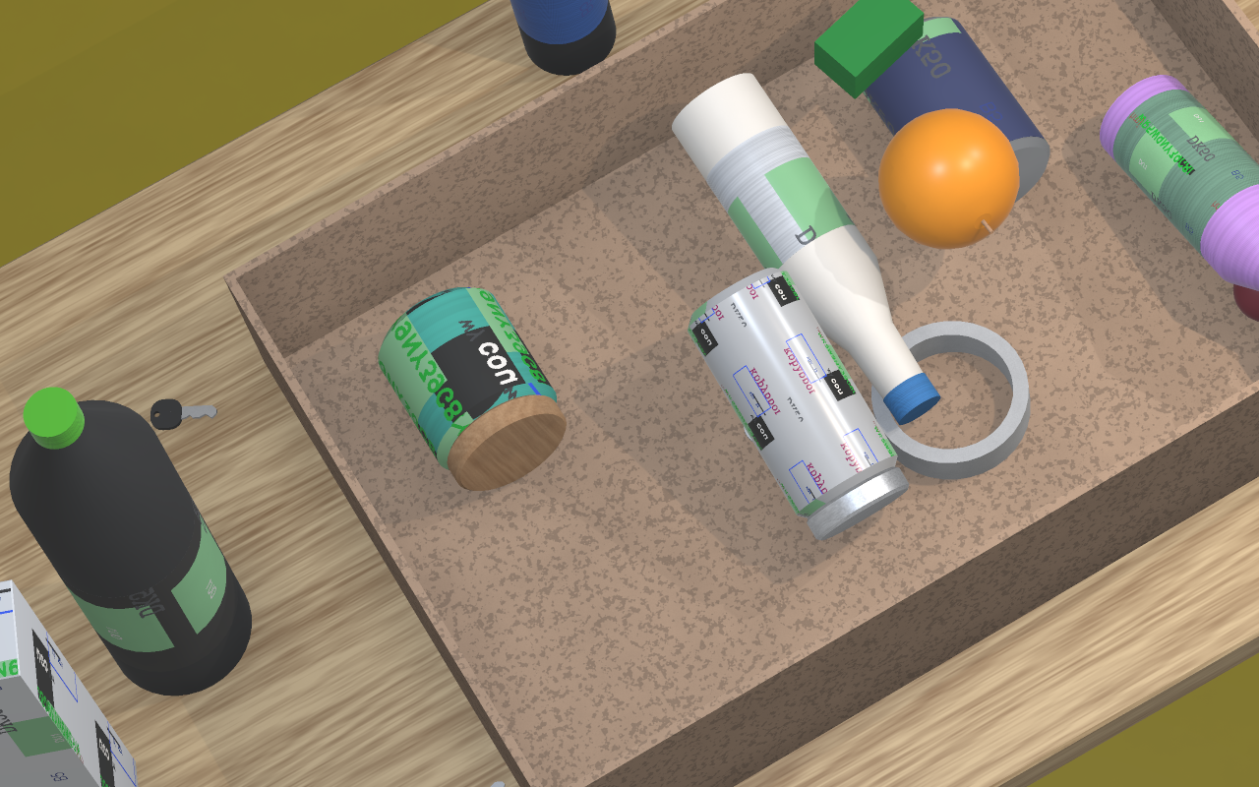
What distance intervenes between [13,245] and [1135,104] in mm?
1239

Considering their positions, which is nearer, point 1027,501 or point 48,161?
point 1027,501

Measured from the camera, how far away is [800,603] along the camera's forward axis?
2.514 meters

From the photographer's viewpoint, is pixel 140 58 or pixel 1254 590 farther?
pixel 140 58

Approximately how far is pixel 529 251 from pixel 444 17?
90.9 centimetres

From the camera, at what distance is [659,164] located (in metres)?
2.654

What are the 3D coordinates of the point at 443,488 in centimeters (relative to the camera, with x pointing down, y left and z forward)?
(5.8, 11.4, 257.8)

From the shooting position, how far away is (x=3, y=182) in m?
3.504

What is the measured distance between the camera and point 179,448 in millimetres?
2617

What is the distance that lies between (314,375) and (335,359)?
17 mm

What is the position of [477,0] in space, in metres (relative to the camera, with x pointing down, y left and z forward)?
(-0.327, 0.127, 3.519)

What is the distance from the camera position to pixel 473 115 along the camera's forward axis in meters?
2.691

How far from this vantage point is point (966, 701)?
2.477 meters

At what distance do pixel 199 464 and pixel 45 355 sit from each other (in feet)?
0.429

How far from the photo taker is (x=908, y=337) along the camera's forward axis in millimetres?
2553

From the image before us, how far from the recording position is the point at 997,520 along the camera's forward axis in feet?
8.267
